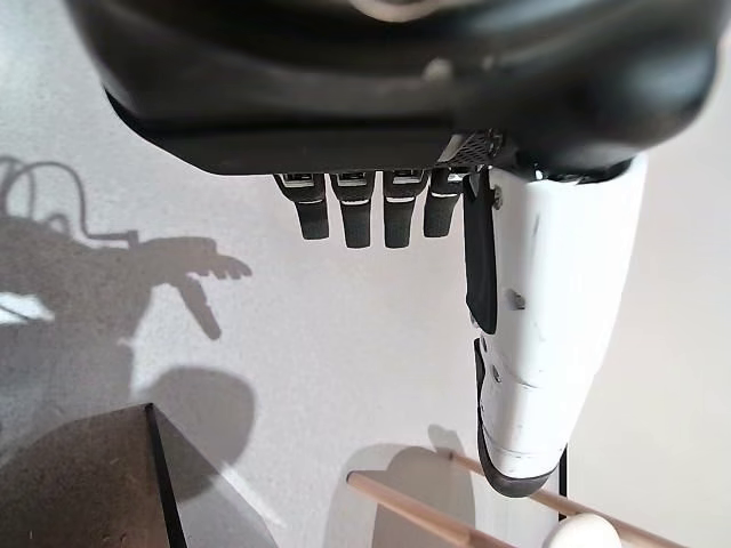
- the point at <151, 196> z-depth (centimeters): 53
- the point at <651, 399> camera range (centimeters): 120
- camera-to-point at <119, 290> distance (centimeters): 49
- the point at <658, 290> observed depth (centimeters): 121
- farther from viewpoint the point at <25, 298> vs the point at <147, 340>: point at <147, 340>
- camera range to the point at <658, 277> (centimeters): 121
